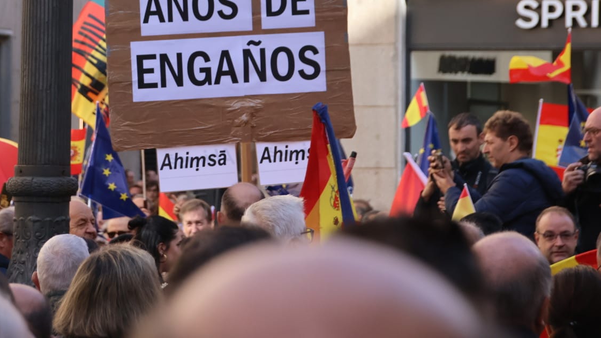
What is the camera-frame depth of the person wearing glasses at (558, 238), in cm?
1267.5
